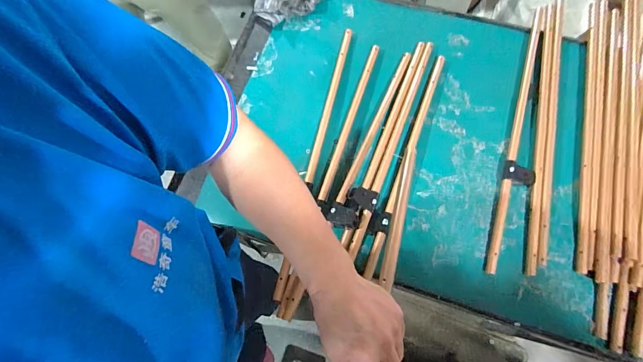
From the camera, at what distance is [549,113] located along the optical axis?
2.371 feet

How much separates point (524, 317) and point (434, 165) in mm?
315

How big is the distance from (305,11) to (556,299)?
2.612 ft

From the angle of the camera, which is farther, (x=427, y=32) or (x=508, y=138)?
(x=427, y=32)

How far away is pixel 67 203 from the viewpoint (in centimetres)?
18.1

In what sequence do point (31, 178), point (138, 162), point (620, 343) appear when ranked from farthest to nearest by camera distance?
point (620, 343), point (138, 162), point (31, 178)

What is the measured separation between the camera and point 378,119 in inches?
29.22

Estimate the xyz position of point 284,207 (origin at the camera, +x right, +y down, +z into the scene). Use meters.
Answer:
(-0.038, 0.028, 0.354)

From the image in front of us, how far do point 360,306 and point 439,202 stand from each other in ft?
1.31

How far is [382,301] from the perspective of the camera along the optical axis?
35.4cm

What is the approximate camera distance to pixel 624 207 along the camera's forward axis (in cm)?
63.4

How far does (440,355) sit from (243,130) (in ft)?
3.67

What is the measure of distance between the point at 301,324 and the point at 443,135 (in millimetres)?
972

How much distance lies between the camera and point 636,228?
612 millimetres

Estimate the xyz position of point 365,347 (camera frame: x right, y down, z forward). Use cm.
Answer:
(4.0, 15.2, 31.1)

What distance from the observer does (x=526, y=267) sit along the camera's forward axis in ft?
2.07

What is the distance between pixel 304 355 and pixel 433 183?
3.214ft

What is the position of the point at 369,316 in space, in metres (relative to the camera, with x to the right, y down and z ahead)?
(0.047, 0.132, 0.334)

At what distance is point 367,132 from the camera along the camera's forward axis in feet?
2.40

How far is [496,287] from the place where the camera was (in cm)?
62.3

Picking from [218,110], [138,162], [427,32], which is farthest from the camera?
[427,32]

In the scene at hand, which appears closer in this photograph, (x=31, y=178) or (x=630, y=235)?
(x=31, y=178)

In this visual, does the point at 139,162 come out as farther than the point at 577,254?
No
